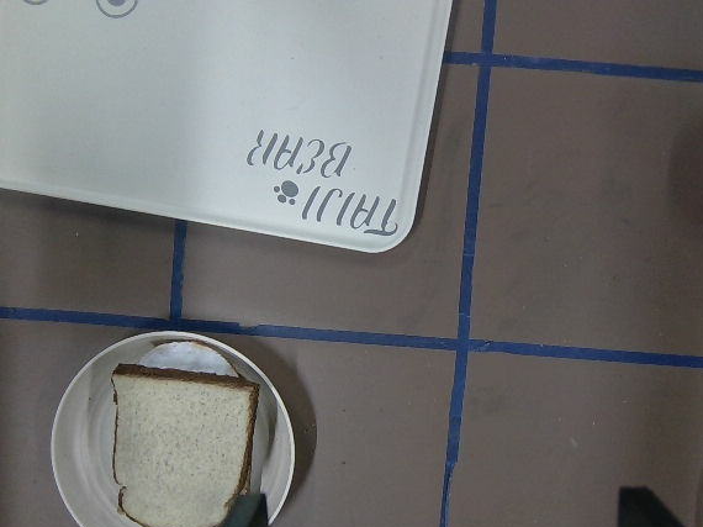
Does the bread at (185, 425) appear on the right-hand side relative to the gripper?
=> No
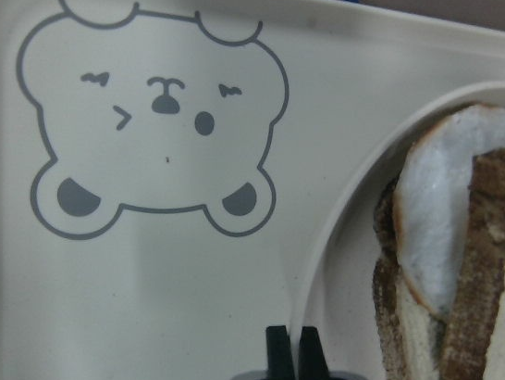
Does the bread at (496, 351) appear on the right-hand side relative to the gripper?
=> Yes
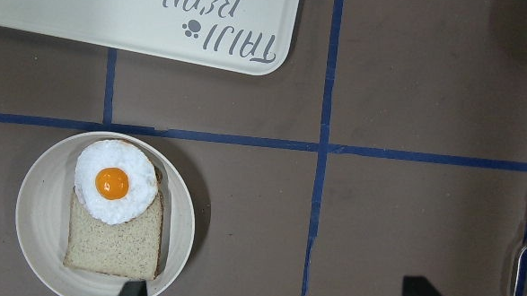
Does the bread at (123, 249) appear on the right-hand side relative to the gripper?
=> No
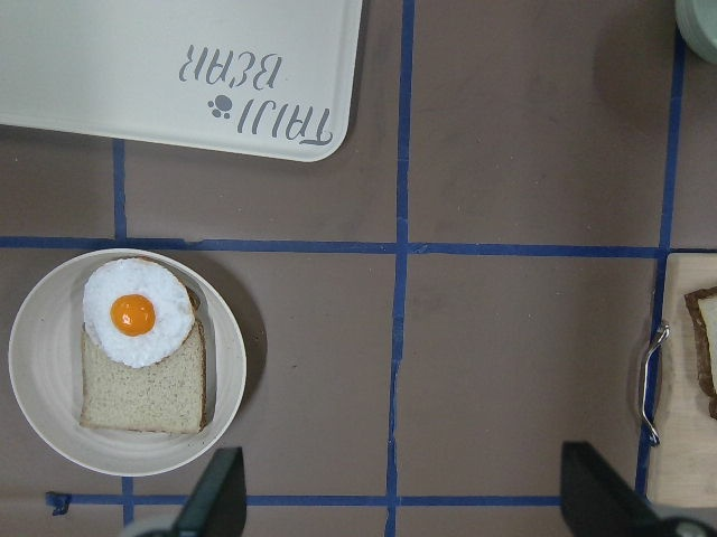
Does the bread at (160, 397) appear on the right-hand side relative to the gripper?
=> No
